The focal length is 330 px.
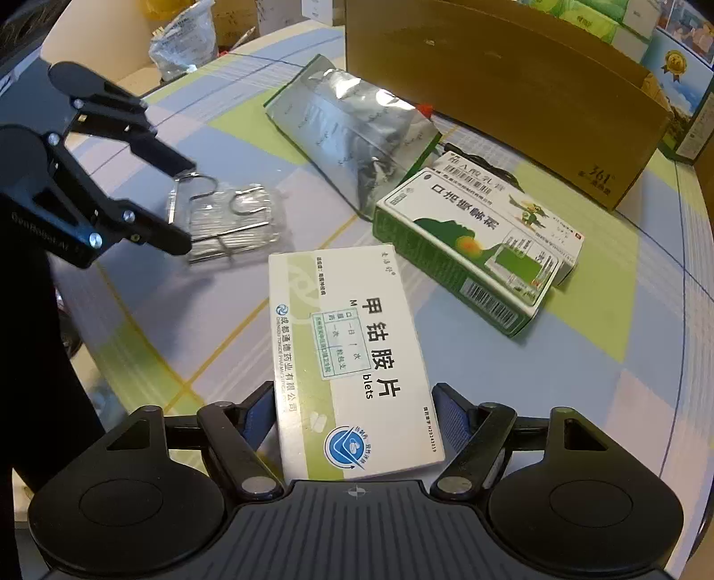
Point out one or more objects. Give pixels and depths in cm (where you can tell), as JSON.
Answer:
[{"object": "silver foil bag", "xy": [353, 134], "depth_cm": 22.1}, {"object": "open cardboard carton", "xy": [491, 80], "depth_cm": 24.1}, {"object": "green medicine box", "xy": [464, 250], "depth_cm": 18.1}, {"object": "white medicine box", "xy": [353, 357], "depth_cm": 14.2}, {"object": "black cable", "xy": [487, 163]}]

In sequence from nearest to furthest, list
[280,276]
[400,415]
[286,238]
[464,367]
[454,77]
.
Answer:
[400,415] < [280,276] < [464,367] < [286,238] < [454,77]

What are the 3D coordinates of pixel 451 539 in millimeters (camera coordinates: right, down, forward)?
(16, 38, 44)

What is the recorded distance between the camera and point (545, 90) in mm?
213

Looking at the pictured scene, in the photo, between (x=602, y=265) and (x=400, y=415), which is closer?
(x=400, y=415)

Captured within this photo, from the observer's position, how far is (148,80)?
0.97 metres

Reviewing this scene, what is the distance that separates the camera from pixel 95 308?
20.1 cm

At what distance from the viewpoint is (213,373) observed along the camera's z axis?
184mm

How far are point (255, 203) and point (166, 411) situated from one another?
0.531 ft

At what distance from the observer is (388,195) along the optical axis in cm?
20.3

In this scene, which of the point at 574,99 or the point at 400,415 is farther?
the point at 574,99

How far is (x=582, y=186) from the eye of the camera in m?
0.26

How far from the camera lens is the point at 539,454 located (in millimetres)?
146

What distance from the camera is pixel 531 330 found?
199mm

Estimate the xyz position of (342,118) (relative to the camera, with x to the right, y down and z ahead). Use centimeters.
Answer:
(-1.1, -14.3, 22.4)

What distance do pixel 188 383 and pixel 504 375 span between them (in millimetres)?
192

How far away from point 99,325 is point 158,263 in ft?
0.22

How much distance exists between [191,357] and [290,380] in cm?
9.2
